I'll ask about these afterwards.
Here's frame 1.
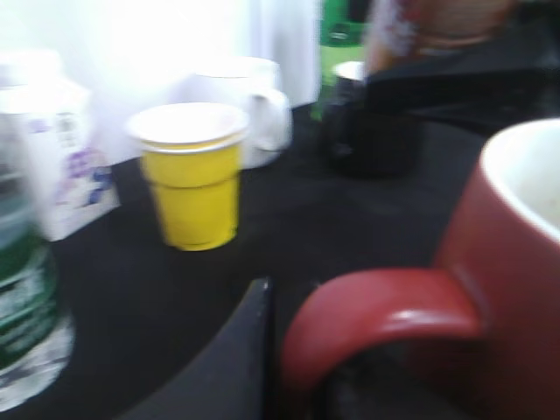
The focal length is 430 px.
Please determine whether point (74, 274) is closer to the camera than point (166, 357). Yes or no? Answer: no
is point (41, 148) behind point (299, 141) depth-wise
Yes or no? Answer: no
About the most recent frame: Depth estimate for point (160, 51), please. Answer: 421 mm
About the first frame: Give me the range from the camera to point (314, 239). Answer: 297 mm
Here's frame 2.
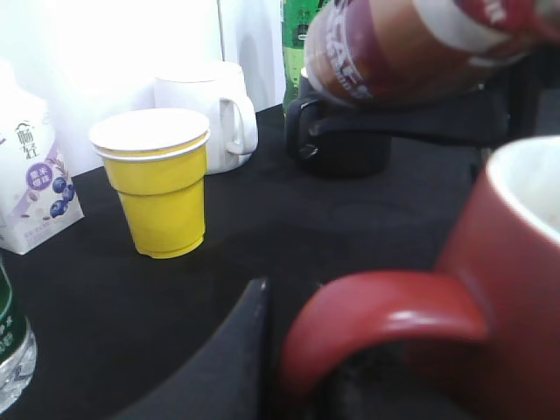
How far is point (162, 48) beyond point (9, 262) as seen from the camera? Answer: 159 mm
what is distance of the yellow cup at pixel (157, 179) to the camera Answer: 253 mm
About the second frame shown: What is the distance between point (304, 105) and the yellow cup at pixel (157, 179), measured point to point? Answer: 153 mm
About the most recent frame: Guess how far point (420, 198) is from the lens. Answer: 346 mm
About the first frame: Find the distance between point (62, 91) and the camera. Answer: 288 mm
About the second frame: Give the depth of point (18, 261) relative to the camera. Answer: 287 mm
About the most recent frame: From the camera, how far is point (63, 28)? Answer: 367 mm
